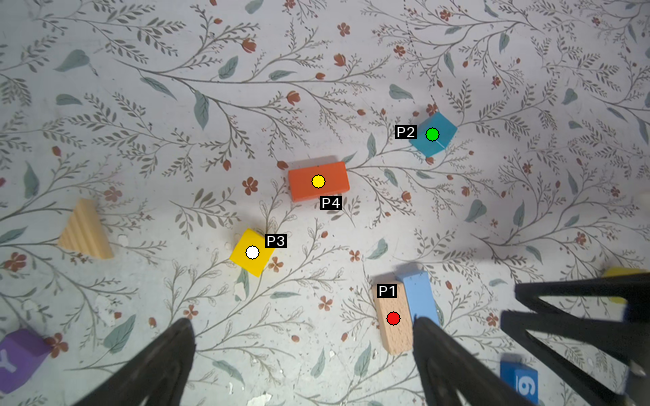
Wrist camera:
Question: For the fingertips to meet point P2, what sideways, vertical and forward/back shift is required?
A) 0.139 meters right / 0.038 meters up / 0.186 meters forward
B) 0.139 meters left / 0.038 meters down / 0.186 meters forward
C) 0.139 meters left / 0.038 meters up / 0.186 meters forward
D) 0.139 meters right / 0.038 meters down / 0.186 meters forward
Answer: A)

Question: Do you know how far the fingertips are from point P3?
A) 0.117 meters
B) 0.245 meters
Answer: A)

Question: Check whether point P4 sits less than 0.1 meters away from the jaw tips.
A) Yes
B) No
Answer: B)

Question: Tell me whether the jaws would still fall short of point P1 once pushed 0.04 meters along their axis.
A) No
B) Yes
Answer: B)

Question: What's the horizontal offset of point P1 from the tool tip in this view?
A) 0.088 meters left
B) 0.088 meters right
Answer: B)

